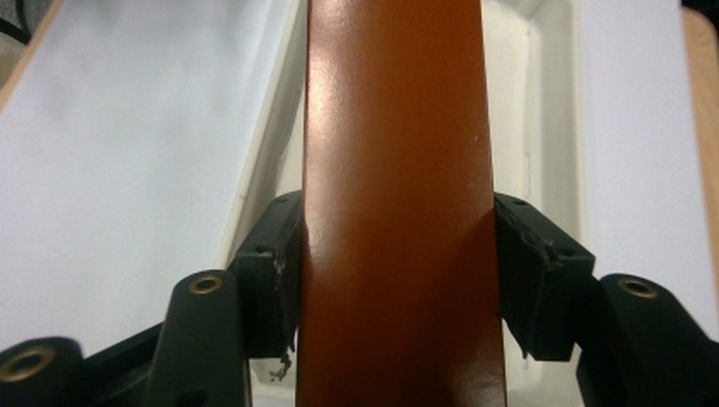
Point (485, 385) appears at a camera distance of 7.4 cm.
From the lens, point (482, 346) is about 7.6 cm away.
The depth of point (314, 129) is 8.5 cm.
